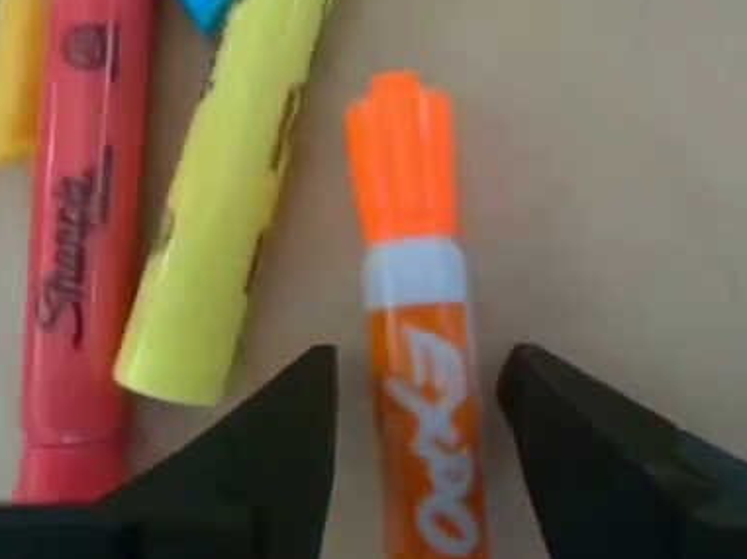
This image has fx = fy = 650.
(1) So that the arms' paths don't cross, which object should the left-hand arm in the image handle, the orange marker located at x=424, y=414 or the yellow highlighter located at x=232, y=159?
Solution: the yellow highlighter
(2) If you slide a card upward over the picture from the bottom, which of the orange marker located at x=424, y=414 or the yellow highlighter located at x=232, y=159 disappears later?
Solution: the yellow highlighter
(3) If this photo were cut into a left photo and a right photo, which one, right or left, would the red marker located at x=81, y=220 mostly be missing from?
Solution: right
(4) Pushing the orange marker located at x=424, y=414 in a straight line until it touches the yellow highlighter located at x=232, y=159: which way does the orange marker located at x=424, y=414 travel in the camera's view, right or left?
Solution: left
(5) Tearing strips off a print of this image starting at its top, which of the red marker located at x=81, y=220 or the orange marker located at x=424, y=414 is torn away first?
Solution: the red marker
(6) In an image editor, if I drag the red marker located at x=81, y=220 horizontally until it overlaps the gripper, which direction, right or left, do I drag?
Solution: right
